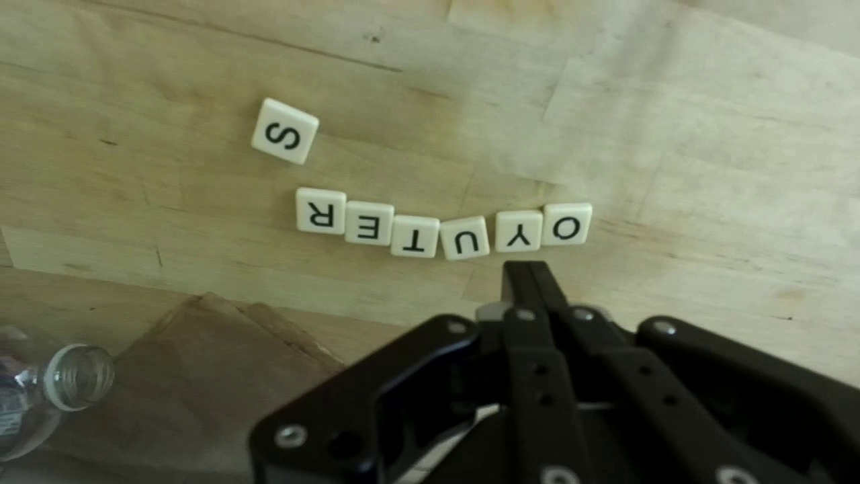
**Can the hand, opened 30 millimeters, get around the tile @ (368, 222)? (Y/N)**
Y

